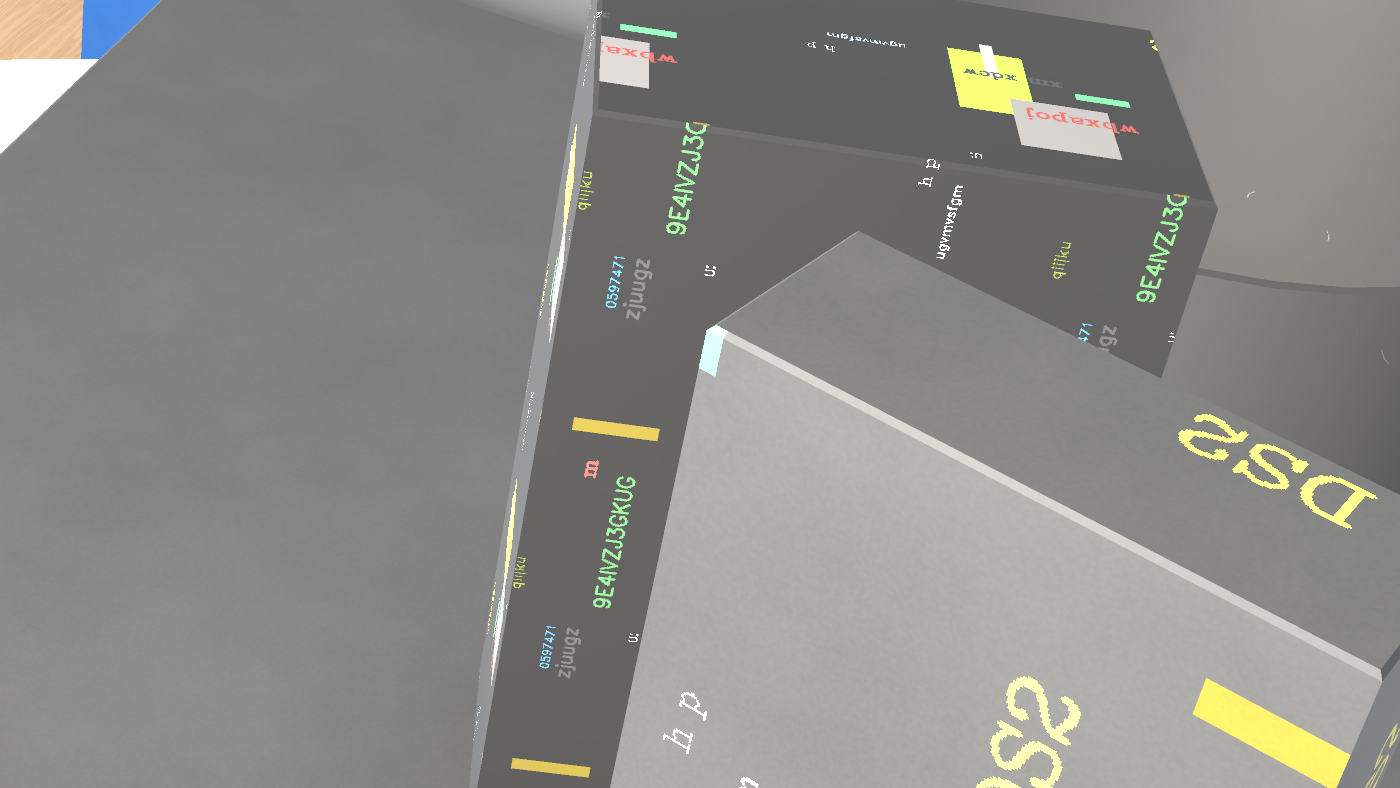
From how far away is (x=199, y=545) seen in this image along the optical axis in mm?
563

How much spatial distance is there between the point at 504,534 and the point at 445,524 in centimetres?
7.7

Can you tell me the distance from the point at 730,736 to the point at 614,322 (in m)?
0.096

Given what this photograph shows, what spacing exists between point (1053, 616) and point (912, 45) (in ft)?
0.519

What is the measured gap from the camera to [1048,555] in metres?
0.301

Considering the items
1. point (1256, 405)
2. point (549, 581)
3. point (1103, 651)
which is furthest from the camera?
point (1256, 405)

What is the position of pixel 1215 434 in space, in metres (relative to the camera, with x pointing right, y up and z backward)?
(0.066, -0.005, -0.317)

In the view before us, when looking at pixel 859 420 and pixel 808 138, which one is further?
pixel 808 138

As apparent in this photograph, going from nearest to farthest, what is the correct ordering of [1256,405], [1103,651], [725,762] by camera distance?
[1103,651], [725,762], [1256,405]

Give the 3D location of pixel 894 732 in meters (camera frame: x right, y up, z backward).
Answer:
(0.026, -0.044, -0.326)

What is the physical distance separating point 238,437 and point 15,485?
0.182ft

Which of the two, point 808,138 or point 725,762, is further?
point 808,138

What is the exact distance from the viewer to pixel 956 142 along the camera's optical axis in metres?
0.408

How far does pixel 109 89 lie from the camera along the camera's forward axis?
0.726 m

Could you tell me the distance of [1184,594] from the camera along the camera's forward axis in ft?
0.959

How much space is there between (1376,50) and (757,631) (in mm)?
392

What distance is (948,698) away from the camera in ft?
1.046

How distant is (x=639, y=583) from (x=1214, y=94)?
0.313 m

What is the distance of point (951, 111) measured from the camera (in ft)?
1.367

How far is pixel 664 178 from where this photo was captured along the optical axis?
401mm

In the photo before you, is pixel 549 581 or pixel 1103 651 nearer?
pixel 1103 651

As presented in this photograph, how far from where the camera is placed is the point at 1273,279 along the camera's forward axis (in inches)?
27.75

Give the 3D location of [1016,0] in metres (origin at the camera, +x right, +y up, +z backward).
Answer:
(0.087, 0.108, -0.685)
